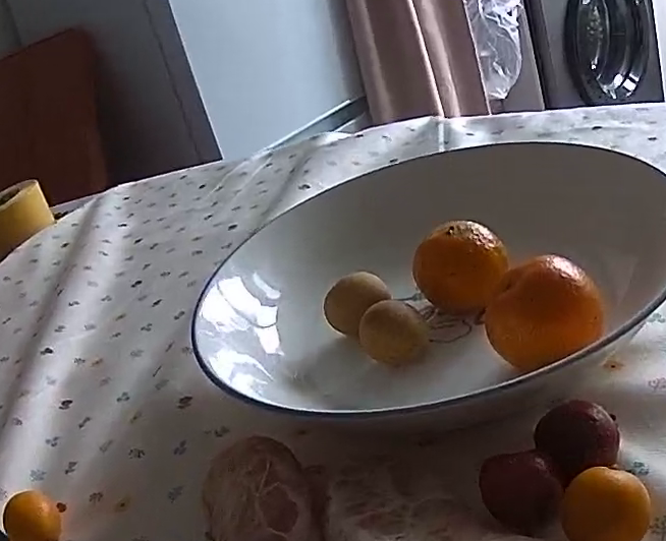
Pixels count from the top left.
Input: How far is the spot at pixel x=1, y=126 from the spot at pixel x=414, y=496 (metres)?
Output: ~1.225 metres
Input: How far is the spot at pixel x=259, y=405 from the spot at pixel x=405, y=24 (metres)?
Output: ~1.136 metres
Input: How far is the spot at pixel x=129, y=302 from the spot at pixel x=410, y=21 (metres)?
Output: ~0.961 metres
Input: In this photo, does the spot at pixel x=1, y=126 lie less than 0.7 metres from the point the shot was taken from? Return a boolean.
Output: false
